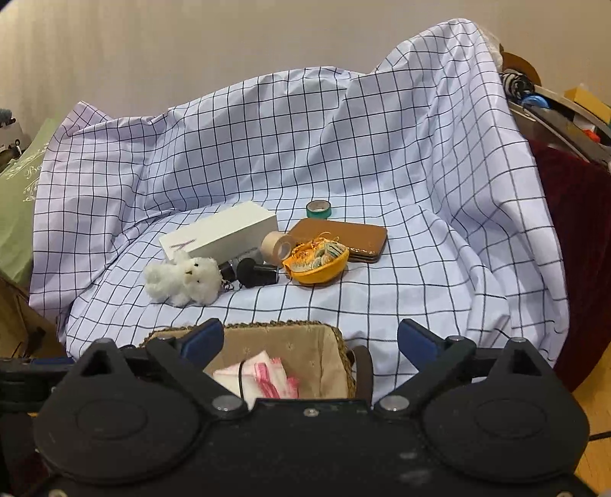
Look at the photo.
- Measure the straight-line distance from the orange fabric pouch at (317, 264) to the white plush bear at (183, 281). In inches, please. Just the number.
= 6.6
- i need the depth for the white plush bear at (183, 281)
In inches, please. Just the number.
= 13.0
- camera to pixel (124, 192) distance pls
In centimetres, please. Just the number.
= 52.3
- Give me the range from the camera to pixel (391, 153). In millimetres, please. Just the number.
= 531
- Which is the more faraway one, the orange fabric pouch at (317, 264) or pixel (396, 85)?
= pixel (396, 85)
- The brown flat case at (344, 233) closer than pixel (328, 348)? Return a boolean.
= false
